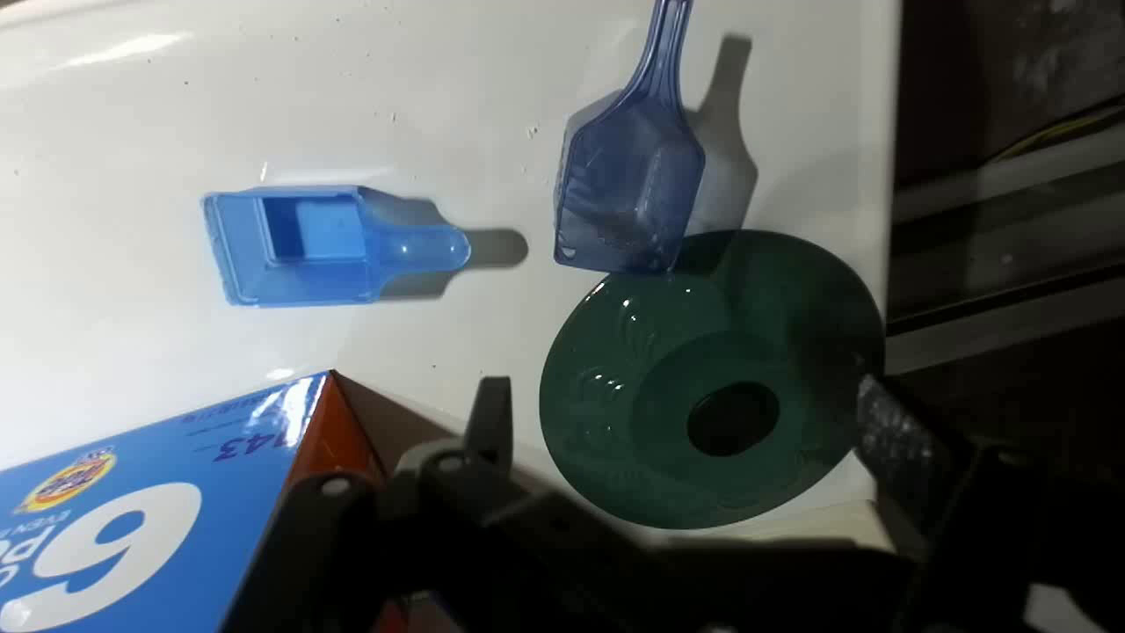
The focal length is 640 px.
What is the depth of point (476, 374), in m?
0.430
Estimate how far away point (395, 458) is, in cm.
45.4
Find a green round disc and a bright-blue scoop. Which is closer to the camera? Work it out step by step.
Green round disc: at (708, 359), depth ≈ 43.5 cm
Bright-blue scoop: at (310, 251), depth ≈ 38.2 cm
Compare the depths: 38.2 < 43.5
Closer to the camera: bright-blue scoop
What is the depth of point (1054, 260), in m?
1.460
